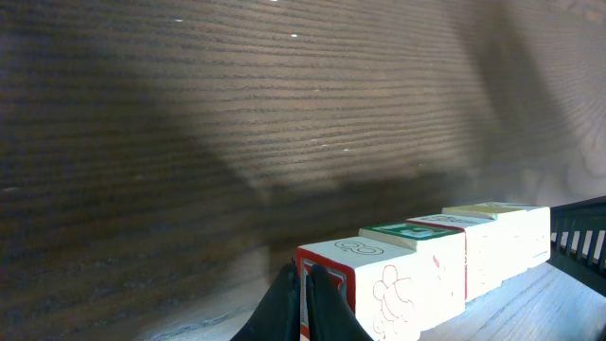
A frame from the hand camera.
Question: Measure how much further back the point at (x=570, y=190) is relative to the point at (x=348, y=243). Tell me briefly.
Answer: About 9 inches further away.

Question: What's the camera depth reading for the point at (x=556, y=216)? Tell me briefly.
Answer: Depth: 7 inches.

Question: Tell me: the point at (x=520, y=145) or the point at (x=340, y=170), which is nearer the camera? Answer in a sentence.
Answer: The point at (x=340, y=170) is nearer.

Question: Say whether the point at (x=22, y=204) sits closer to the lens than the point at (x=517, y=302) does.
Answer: Yes

